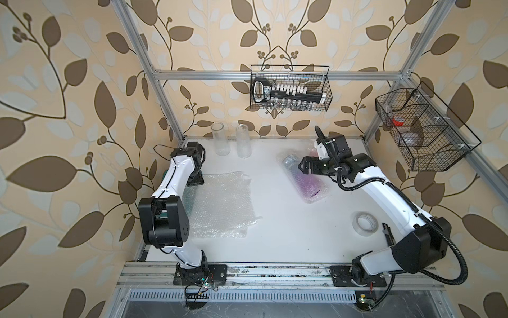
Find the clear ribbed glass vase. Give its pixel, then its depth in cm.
(244, 150), 114.9 cm
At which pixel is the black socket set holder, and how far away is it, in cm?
(263, 89), 85.4 cm
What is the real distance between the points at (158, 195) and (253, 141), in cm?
80.4
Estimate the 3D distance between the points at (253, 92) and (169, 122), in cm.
58.3
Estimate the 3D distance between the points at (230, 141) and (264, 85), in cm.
48.8
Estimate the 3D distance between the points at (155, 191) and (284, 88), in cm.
63.2
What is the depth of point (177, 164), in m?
0.582
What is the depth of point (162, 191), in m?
0.487
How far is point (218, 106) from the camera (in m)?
1.096
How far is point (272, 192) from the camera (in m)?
0.979
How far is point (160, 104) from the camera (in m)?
1.051
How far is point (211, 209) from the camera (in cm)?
91.9
